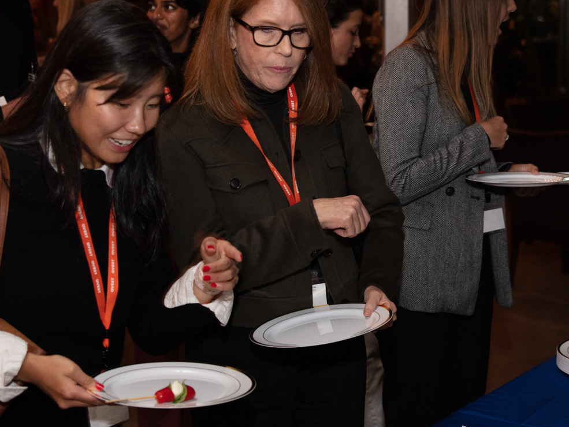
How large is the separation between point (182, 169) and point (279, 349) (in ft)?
1.42

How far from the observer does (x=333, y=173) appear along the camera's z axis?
202 centimetres

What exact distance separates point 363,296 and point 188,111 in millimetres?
569

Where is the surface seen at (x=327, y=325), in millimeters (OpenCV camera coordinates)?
(87, 223, 1768)

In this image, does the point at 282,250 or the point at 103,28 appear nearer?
the point at 103,28

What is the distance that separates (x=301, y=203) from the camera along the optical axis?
184cm

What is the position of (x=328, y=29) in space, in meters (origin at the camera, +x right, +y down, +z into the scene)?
(0.10, -0.40, 1.93)

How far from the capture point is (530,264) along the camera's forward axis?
21.3 feet

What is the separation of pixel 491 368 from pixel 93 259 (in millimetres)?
3264

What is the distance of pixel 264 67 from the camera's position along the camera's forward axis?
72.7 inches

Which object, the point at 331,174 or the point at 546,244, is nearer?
the point at 331,174

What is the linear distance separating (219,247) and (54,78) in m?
0.41

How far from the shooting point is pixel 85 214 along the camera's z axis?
5.14 ft

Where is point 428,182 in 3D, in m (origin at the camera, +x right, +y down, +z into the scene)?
(0.39, -0.08, 2.35)

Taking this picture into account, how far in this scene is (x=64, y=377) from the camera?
1.36 meters

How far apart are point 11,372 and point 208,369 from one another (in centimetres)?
33

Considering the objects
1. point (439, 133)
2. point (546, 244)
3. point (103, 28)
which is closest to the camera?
point (103, 28)

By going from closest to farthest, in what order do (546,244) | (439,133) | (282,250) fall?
(282,250)
(439,133)
(546,244)

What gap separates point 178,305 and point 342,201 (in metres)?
0.41

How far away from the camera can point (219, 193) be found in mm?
1907

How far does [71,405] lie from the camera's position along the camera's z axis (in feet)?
4.47

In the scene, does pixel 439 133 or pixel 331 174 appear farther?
pixel 439 133

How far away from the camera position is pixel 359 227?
1857 millimetres
